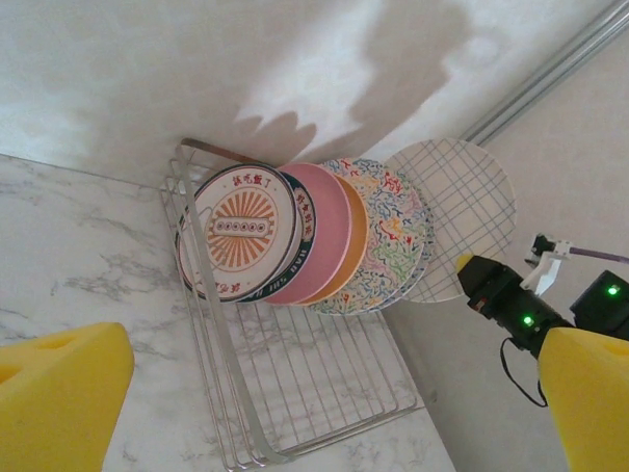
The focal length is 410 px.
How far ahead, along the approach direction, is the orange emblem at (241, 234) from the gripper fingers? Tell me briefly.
About 0.363 m along the axis.
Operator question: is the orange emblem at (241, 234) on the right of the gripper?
no
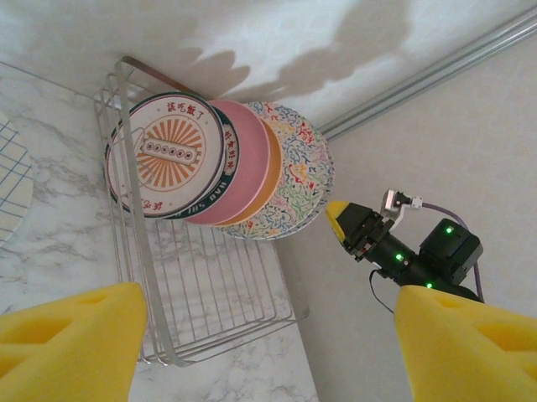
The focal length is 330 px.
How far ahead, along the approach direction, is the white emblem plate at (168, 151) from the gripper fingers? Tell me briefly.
About 0.354 m along the axis.
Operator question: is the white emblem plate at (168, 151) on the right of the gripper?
no
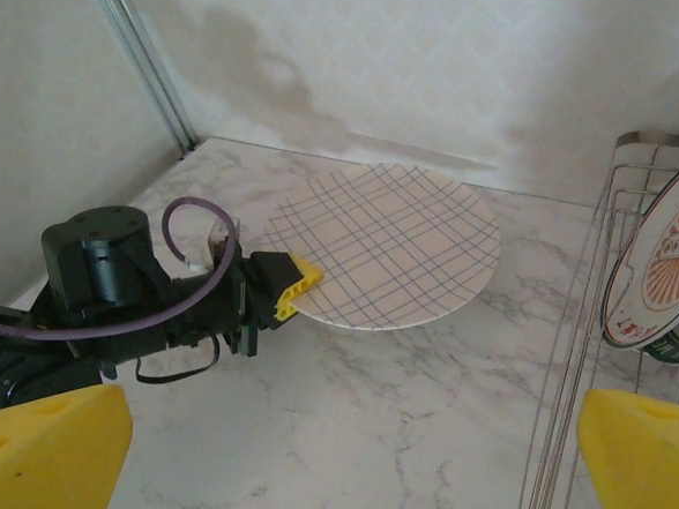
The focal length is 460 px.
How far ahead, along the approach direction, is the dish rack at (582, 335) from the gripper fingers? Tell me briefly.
About 0.274 m along the axis.
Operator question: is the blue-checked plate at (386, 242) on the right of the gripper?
yes
